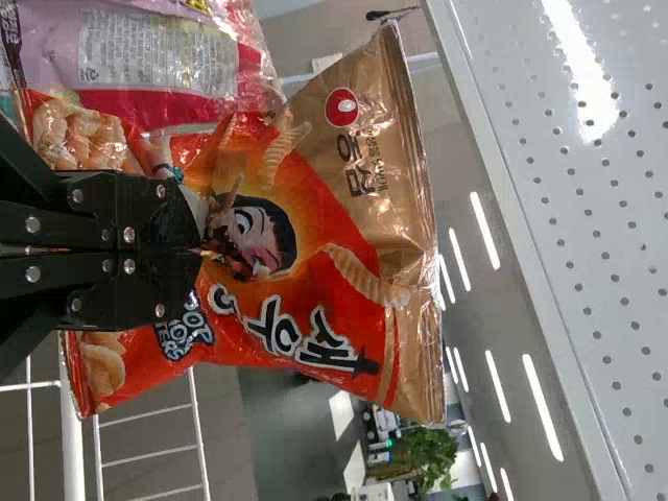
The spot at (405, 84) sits 15.8 centimetres from the camera.
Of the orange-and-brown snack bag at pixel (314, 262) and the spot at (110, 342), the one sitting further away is the spot at (110, 342).
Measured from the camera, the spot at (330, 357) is 18.3 centimetres away.
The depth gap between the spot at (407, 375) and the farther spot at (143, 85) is 9.5 centimetres.
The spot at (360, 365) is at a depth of 17.9 centimetres.
